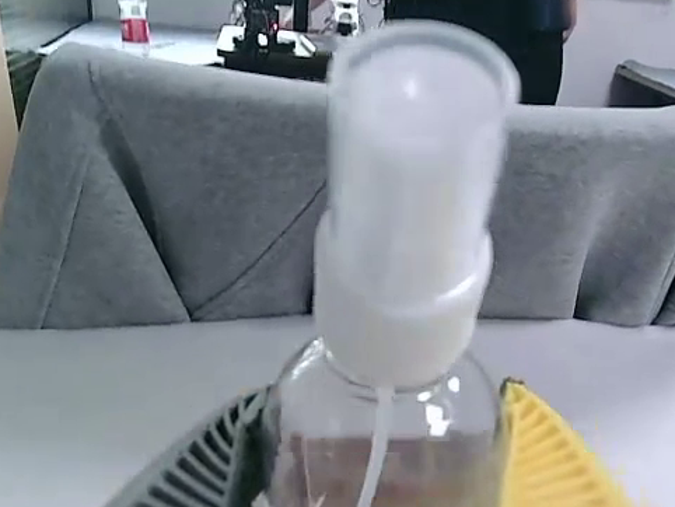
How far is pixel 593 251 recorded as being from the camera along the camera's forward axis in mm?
487

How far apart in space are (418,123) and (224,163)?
35.4 cm

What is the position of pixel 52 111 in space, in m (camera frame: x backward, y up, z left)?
(-0.388, 0.085, 0.170)

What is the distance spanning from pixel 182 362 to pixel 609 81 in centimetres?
239.0

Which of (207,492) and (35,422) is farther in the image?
(35,422)

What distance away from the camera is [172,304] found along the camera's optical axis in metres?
0.470

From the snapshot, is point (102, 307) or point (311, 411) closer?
point (311, 411)

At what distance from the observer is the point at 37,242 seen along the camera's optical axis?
0.432m

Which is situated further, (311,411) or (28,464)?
(28,464)

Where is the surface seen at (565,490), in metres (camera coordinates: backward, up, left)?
(-0.090, -0.034, -0.033)

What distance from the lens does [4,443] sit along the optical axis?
1.211ft

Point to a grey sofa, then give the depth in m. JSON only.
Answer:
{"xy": [258, 182], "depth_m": 0.425}

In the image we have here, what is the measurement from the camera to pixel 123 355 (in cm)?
45.0

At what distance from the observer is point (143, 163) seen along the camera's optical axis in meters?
0.417

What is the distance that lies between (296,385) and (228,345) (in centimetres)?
36.8

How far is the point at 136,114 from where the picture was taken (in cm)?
40.1

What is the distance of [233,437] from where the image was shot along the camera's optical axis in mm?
105
